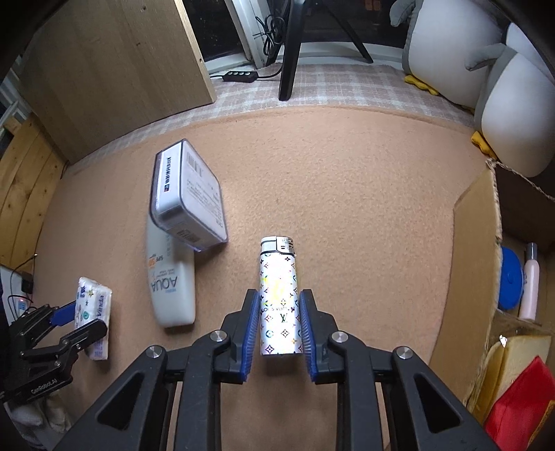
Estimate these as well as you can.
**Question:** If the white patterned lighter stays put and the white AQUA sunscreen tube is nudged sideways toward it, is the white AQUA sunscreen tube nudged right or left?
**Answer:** Right

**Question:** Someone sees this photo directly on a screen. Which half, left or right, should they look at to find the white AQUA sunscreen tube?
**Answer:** Left

